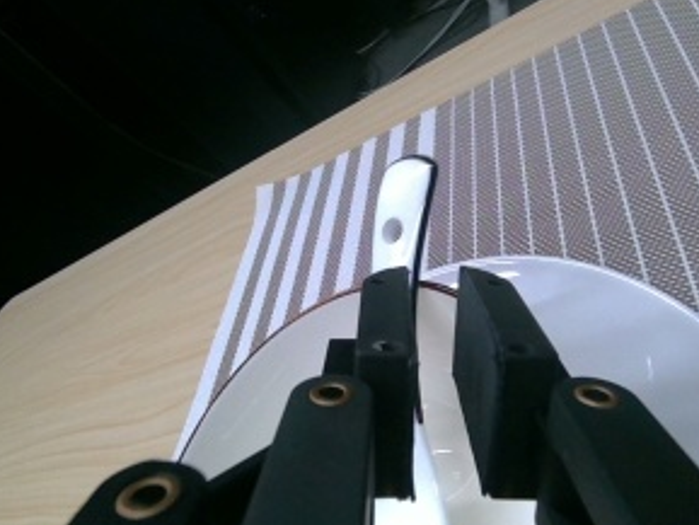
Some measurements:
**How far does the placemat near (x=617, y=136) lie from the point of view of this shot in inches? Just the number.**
8.9

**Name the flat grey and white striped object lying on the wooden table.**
A woven placemat

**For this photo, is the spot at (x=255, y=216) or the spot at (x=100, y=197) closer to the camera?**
spot at (x=255, y=216)

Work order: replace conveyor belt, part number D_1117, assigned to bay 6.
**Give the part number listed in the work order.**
D_1117

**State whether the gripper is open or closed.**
The gripper is partly open, with a gap between its jaws.

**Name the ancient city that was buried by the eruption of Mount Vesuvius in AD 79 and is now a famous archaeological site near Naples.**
The city was Pompeii.

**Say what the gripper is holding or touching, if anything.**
It appears to be touching a white-handled utensil with a dark edge and a hole near its end.

